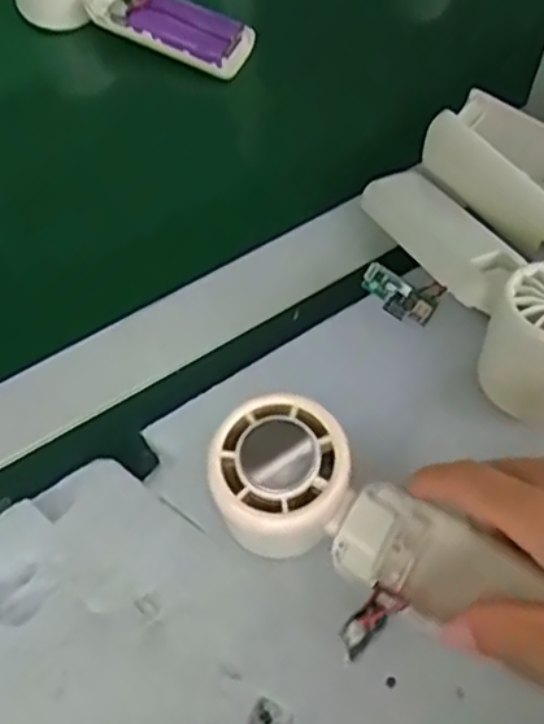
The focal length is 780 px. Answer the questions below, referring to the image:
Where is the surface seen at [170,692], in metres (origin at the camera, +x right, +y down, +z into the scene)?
(-0.040, 0.131, 0.323)

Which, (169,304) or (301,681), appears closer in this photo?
(301,681)

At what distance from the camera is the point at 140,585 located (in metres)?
0.340

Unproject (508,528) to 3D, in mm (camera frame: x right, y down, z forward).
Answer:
(85, 60, 282)

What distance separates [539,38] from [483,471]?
0.270 meters

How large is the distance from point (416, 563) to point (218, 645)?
88 millimetres

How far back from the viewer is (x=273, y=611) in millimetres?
333

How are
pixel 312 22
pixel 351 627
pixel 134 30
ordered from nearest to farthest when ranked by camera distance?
pixel 351 627 → pixel 134 30 → pixel 312 22

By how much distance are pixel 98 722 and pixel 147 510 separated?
0.084 metres

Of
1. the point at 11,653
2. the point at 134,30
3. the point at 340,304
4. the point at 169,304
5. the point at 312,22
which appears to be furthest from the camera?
the point at 312,22

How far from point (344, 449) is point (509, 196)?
0.563 feet

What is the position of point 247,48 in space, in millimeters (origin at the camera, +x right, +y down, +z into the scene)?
(-16, -202, 494)

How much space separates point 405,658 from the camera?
0.324 m

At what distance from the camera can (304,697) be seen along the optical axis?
0.321 meters

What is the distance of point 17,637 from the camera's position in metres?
0.333

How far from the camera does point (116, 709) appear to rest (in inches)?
12.61

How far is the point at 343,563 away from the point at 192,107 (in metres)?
0.344

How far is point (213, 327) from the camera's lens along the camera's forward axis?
0.435m

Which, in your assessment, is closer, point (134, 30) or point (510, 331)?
point (510, 331)

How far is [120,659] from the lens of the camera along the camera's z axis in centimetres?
32.8

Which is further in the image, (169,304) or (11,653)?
(169,304)

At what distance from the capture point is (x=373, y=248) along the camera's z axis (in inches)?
16.61
